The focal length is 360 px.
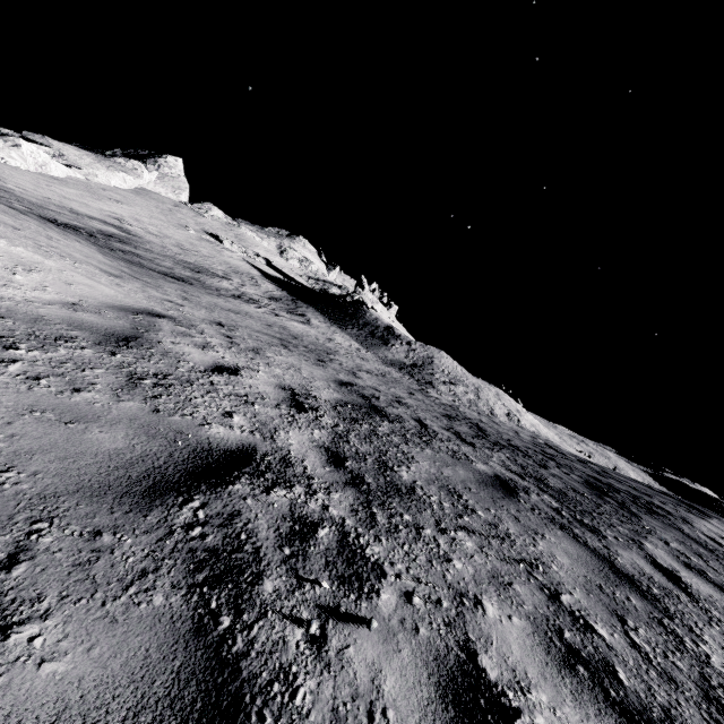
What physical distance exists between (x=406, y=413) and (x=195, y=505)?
19.7 ft

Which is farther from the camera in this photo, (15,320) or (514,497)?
(514,497)

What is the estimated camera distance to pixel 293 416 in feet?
14.0

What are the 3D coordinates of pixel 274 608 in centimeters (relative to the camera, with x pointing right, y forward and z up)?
(-40, 164, -111)

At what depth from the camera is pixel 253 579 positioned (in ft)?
5.69

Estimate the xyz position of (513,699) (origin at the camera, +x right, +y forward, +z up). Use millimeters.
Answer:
(706, 1692, -1579)

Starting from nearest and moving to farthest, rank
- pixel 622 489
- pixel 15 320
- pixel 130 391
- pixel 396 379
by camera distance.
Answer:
pixel 130 391, pixel 15 320, pixel 622 489, pixel 396 379

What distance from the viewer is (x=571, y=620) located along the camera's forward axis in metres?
2.50

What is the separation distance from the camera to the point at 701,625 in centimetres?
331

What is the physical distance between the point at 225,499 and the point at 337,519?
2.66 feet

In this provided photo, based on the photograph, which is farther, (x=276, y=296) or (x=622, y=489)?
(x=276, y=296)

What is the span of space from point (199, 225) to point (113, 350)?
39502mm

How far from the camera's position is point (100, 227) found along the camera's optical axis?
61.4 feet

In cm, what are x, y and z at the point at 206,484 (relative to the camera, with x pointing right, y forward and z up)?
(-97, 226, -77)

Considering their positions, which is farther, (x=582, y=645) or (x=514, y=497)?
(x=514, y=497)

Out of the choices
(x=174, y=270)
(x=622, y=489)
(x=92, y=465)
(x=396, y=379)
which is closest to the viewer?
(x=92, y=465)

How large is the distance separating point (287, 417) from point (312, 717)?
9.78 ft

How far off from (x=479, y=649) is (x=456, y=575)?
1.90 feet

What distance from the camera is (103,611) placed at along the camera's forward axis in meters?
1.33

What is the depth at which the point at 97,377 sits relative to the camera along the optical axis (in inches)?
118

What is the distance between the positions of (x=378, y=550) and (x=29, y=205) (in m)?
21.3

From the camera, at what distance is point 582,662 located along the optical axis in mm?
2135

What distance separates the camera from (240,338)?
7.29 meters
